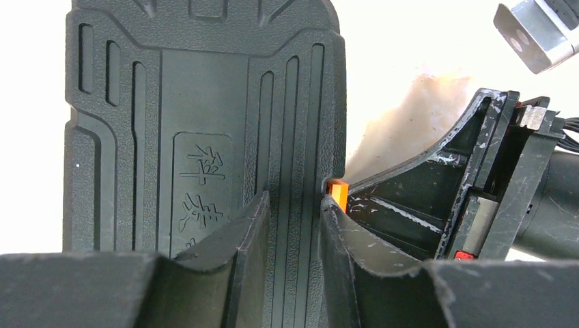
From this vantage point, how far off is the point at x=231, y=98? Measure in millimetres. About 138 mm
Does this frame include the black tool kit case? Yes
